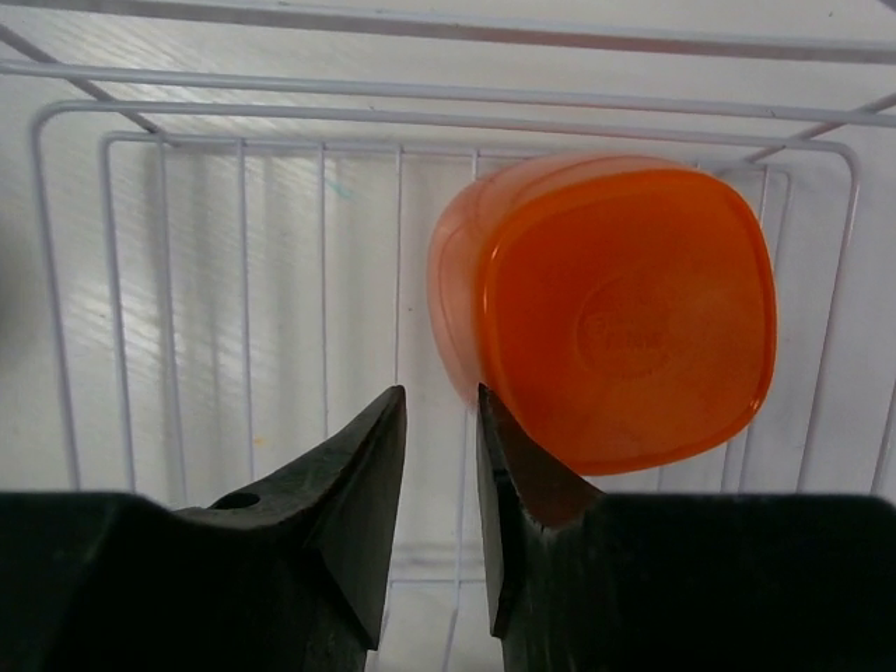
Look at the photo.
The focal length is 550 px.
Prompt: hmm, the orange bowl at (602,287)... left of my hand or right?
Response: Right!

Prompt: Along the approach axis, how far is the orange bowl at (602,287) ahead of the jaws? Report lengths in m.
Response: 0.020 m ahead.

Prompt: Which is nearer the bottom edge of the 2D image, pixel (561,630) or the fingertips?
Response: Pixel (561,630) is closer to the bottom edge than the fingertips.

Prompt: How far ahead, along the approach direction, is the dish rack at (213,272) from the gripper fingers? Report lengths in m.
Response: Around 0.089 m forward.

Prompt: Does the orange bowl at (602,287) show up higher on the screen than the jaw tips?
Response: Yes.

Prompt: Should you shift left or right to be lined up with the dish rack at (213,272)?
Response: Looks like left.

